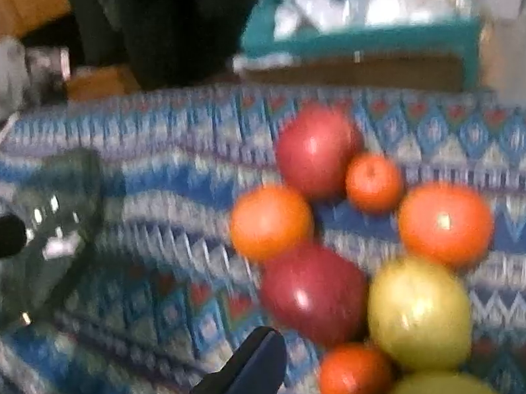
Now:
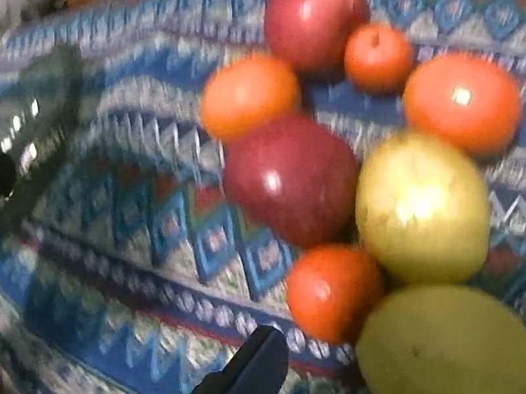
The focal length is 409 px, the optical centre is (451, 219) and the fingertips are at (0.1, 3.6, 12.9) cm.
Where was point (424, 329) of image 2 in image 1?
out of view
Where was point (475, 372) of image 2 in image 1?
out of view
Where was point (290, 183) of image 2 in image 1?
[317, 301]
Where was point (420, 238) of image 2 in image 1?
[420, 339]
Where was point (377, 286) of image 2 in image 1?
[389, 376]
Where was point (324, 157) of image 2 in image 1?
[342, 280]
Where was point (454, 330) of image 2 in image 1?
out of view
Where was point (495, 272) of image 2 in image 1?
[479, 358]
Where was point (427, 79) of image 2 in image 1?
[416, 209]
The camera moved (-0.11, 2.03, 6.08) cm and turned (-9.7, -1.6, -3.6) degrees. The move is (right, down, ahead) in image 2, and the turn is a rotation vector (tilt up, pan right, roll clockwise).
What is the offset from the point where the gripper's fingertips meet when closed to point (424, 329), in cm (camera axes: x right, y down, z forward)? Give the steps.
Same point in image 1: out of view, so can't triangulate
Depth ≈ 14.6 cm
Right of the camera = (x - centre x) · depth / focal length = (424 - 451) · 14.6 / 409 = -1.0 cm
Down from the camera = (y - centre y) · depth / focal length = (329 - 219) · 14.6 / 409 = 3.9 cm
Offset = (right, down, depth) - fingertips = (-1.0, 3.9, 14.6) - (0.1, 3.6, 12.9) = (-1.1, 0.3, 1.7) cm
Would closing now pinch that exact spot? no
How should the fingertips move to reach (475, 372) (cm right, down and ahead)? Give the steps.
Same point in image 1: out of view, so can't triangulate
Depth ≈ 13.7 cm
Right of the camera ≈ 0.9 cm
Down from the camera ≈ 5.4 cm
Offset = (right, down, depth) - fingertips = (0.9, 5.4, 13.7) - (0.1, 3.6, 12.9) = (0.8, 1.8, 0.8) cm
Would closing now pinch that exact spot? no
